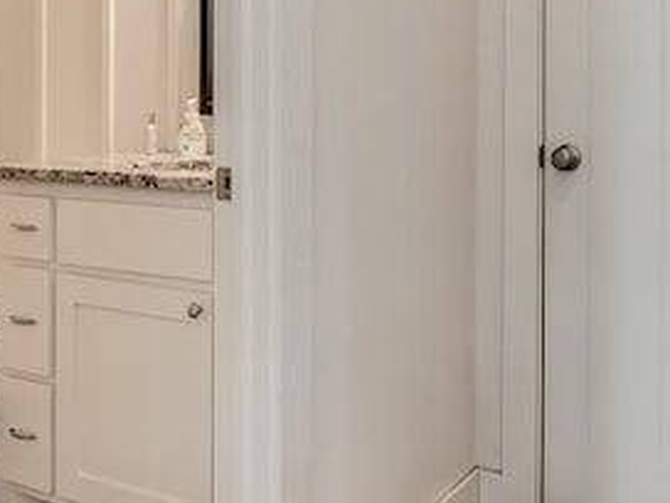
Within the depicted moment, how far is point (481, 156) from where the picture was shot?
6.45 ft

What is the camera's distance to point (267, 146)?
131 cm

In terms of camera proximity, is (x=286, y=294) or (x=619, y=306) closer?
(x=286, y=294)

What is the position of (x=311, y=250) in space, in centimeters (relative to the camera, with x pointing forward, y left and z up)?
(143, 3, 1)

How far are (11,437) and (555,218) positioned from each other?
138 cm

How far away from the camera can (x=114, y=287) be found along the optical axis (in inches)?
72.3

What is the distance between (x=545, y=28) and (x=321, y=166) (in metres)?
0.76

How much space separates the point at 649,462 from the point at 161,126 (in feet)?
5.62

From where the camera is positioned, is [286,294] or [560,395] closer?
[286,294]

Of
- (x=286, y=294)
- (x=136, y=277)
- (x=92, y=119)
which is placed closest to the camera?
(x=286, y=294)

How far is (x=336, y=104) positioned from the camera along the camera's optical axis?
146 centimetres

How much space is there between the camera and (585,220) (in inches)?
73.0

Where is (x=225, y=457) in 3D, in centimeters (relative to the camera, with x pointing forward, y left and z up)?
(141, 17, -32)

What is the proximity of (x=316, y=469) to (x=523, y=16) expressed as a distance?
1.12m

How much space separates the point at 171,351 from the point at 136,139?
1.07 m

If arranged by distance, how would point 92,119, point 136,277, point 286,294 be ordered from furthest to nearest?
point 92,119 → point 136,277 → point 286,294

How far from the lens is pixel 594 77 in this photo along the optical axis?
5.83 ft

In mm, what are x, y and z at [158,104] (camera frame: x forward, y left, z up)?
(2569, 537, 470)

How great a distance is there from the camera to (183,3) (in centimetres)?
246

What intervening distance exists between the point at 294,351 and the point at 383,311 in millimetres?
303

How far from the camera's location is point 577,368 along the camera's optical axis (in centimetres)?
193

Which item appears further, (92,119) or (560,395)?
(92,119)

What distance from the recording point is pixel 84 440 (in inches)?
77.1
